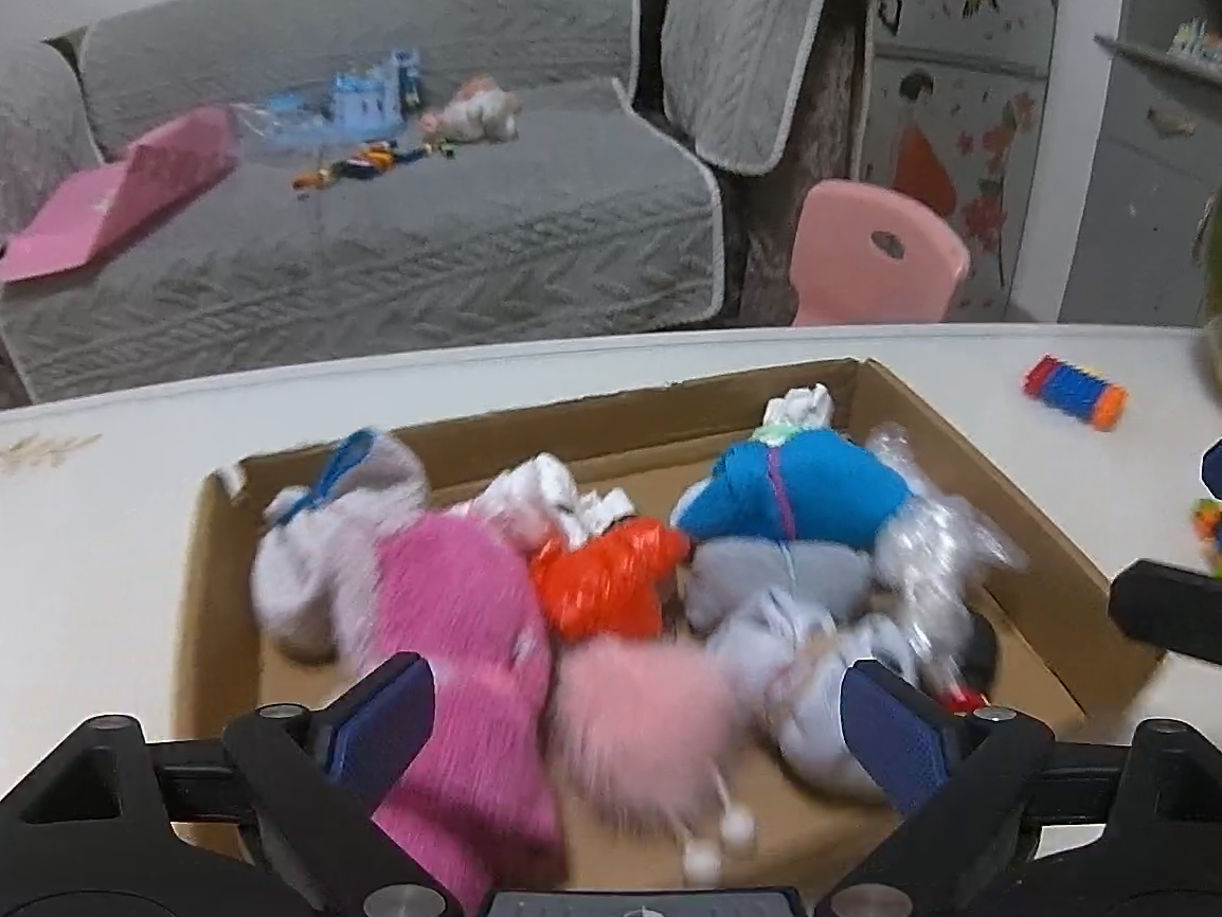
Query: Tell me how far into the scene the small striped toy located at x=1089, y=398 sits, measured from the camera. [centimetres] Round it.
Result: 45 centimetres
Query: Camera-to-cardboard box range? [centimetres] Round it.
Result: 28 centimetres
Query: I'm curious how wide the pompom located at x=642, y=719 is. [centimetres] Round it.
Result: 6 centimetres
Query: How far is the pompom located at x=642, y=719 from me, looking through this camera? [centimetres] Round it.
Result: 24 centimetres
